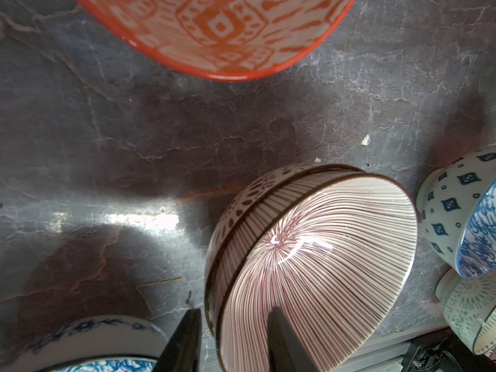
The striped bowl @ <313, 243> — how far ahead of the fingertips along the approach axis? 5.7 cm
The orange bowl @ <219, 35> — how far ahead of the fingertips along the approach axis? 5.7 cm
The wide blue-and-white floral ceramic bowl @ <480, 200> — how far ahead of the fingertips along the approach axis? 8.2 cm
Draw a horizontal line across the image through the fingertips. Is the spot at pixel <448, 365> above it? no
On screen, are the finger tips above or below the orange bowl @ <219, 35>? below
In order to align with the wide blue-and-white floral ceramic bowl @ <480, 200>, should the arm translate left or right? right
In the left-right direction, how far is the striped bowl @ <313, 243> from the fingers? 5.3 cm to the right
